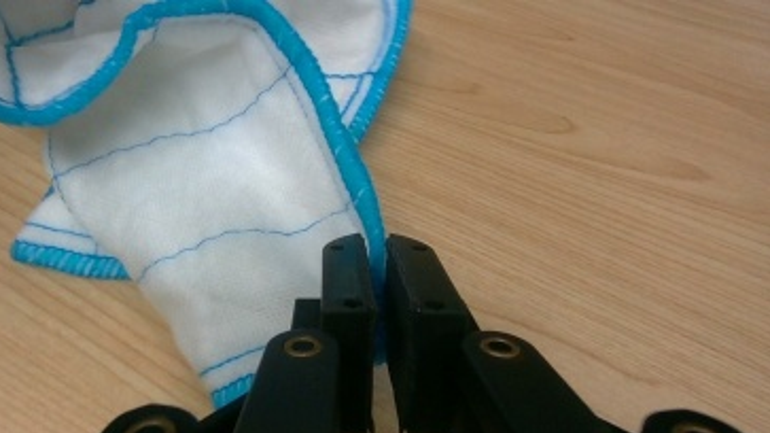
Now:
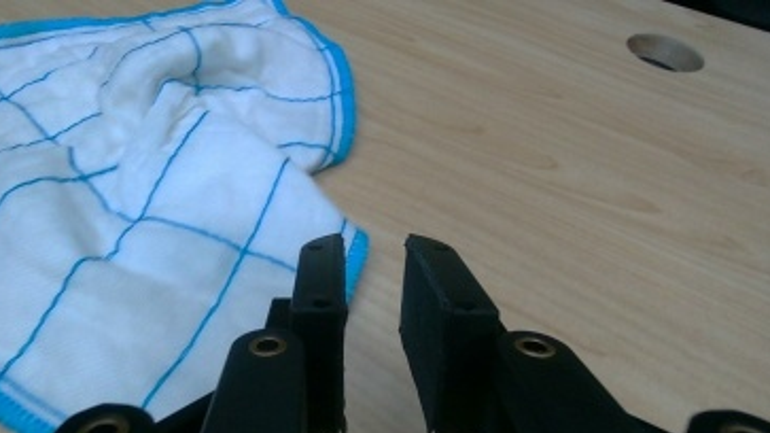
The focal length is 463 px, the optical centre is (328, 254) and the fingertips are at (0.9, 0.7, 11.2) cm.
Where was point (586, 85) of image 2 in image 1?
[602, 23]
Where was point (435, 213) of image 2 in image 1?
[427, 201]
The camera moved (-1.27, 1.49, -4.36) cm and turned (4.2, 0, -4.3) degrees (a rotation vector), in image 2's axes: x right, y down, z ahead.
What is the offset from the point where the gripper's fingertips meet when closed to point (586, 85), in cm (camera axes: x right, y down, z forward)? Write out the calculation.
In image 1: (602, 23)
Lens distortion: small
With the camera's turn undone = (602, 23) rotated by (-4.2, 0, 4.3) degrees = (608, 84)
Disparity in x = 608 − 586 = 22 px
Pixels from centre = 608 − 328 = 280 px
Depth = (focal length × move right − pixels from centre × move ahead) / disparity = (463 × (-1.27) − 280 × (-4.36)) / 22 = (-588.01 − (-1220.8)) / 22 = 632.79 / 22 = 28.8 cm
Right of the camera ≈ 16.3 cm
Down from the camera ≈ -10.5 cm
From the fingertips = (right, down, depth) − fingertips = (16.3, -10.5, 28.8) − (0.9, 0.7, 11.2) = (15.4, -11.2, 17.6) cm
Between the fingers? no
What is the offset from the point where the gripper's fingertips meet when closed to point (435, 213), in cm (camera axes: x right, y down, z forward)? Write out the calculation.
In image 1: (427, 201)
Lens distortion: small
With the camera's turn undone = (427, 201) rotated by (-4.2, 0, 4.3) degrees = (429, 243)
Disparity in y = 243 − 213 = 30 px
Pixels from centre = 243 − 254 = -11 px
Depth = (focal length × move down − pixels from centre × move ahead) / disparity = (463 × 1.49 − (-11) × (-4.36)) / 30 = (689.87 − 47.96) / 30 = 641.91 / 30 = 21.4 cm
Right of the camera = (x − centre x) × depth / focal length = (435 − 328) × 21.4 / 463 = 4.9 cm
Down from the camera = (y − centre y) × depth / focal length = (213 − 254) × 21.4 / 463 = -1.9 cm
From the fingertips = (right, down, depth) − fingertips = (4.9, -1.9, 21.4) − (0.9, 0.7, 11.2) = (4.0, -2.6, 10.2) cm
Between the fingers? no
